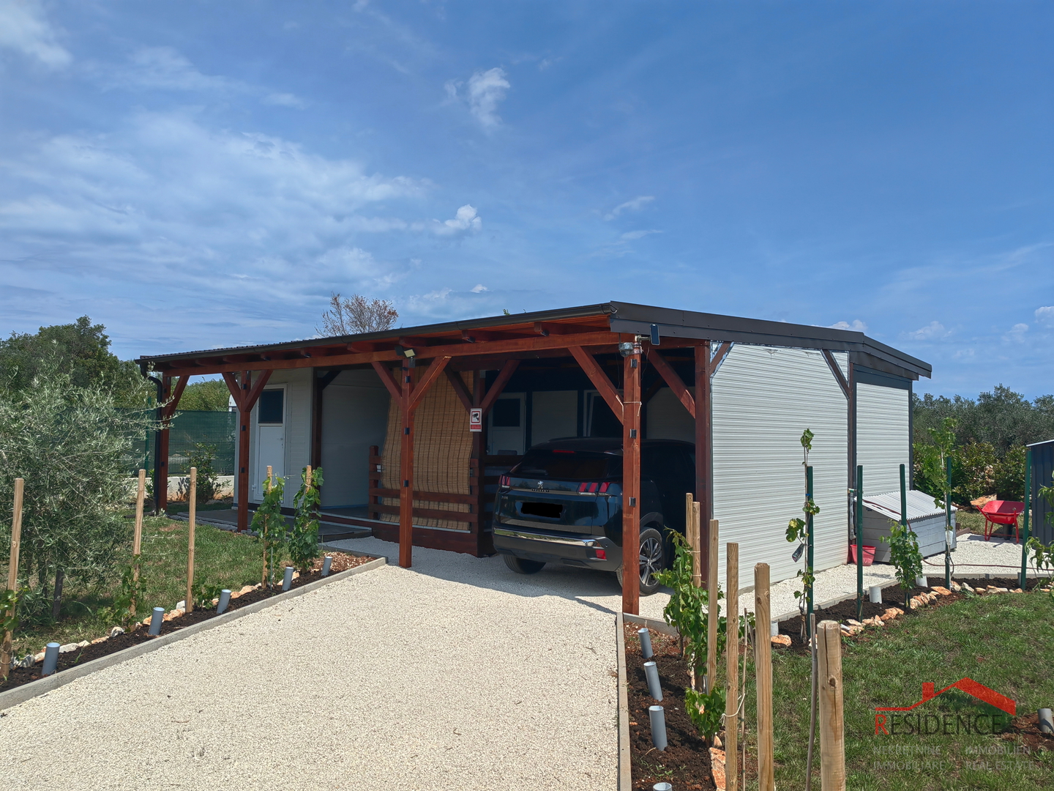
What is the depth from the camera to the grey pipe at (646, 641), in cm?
613.9
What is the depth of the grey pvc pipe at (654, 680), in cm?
517.7
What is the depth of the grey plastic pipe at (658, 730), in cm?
434.8
